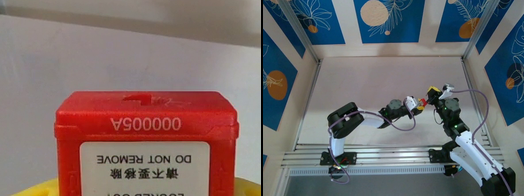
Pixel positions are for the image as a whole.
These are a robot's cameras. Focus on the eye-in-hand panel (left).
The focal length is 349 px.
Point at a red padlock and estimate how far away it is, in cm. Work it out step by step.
Location: (146, 186)
Endpoints: (59, 187), (233, 187)
Size in the image = 233 - 59 = 174 px
Physical size ≈ 3.7 cm
Distance from the camera = focal length * physical size / size in the image = 349 * 3.7 / 174 = 7.4 cm
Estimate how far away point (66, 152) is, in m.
0.07
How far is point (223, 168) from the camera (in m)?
0.07
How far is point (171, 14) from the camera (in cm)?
56.0
